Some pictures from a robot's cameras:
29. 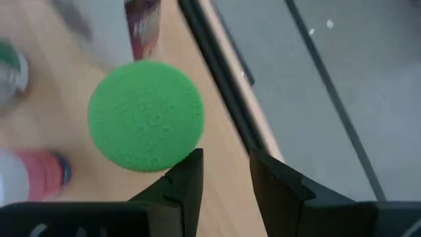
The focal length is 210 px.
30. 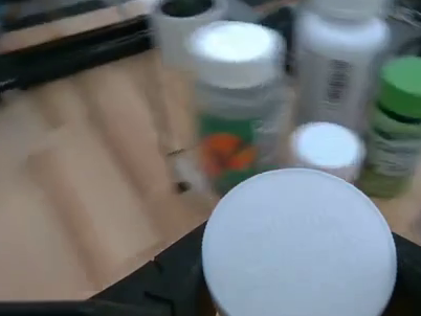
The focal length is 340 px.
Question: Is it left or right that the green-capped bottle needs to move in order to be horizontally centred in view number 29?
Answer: right

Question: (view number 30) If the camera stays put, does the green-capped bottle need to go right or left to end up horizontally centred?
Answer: left

